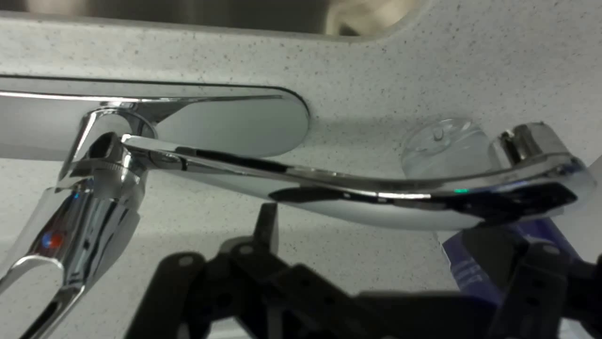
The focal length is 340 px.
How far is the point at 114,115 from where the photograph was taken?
0.214 m

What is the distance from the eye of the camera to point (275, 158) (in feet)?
0.940

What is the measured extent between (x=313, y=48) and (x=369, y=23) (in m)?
0.041

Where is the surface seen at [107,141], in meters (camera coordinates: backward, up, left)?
(-0.201, 0.017, 0.113)

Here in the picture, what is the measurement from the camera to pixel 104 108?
21.5 centimetres

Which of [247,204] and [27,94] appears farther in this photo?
[247,204]

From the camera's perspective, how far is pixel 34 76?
0.209 meters

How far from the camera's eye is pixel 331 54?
0.743 feet

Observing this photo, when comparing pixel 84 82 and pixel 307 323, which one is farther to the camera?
pixel 84 82

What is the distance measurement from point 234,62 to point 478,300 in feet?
0.614

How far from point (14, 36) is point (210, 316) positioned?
194 millimetres

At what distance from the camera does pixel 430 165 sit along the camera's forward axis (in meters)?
0.290

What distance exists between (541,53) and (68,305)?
0.323 m

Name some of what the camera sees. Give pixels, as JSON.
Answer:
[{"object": "spout", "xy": [328, 189]}]

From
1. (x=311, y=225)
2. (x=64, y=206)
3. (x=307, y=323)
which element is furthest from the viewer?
(x=311, y=225)

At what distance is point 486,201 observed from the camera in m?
0.118

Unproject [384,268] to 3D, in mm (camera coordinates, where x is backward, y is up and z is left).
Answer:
(-344, -98, -82)

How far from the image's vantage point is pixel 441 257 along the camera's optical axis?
36.3 cm
